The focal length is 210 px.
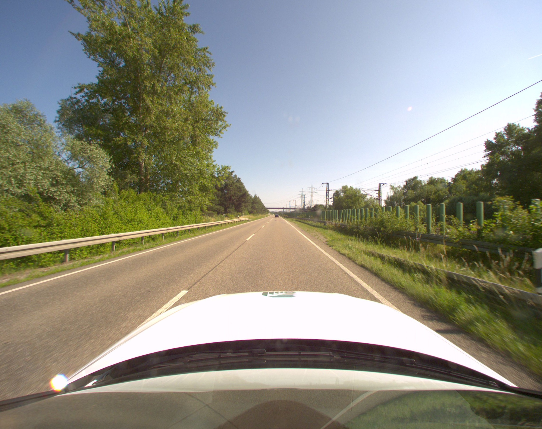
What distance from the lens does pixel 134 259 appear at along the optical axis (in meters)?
7.55

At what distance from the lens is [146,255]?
327 inches

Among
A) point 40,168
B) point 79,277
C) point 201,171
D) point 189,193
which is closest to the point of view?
point 79,277

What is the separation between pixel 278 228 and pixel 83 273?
698 inches

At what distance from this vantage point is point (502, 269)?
198 inches

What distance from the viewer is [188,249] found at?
9.38m

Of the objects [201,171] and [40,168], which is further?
[201,171]

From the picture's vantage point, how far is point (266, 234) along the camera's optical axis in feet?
50.6

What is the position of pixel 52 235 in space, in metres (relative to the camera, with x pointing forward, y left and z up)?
(8.54, 8.76, -0.84)

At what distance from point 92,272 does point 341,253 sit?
25.8 feet

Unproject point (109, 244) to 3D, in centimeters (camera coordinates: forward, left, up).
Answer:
(896, 684, -125)

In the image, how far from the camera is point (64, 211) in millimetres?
9149

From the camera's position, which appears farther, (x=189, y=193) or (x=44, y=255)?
(x=189, y=193)

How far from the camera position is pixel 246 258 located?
720 cm

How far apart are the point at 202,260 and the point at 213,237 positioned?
7287mm

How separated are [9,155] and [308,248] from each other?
53.5 feet

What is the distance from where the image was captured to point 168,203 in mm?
19506

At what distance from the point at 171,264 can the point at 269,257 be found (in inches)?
122

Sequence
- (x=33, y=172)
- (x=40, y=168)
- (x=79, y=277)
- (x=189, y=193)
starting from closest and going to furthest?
(x=79, y=277) < (x=33, y=172) < (x=40, y=168) < (x=189, y=193)

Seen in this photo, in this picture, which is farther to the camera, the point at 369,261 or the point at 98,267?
the point at 98,267

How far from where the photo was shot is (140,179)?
1959 cm

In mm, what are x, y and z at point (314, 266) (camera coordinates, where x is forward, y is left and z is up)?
(5906, -1246, -1472)

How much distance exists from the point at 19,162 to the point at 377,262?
19149 millimetres
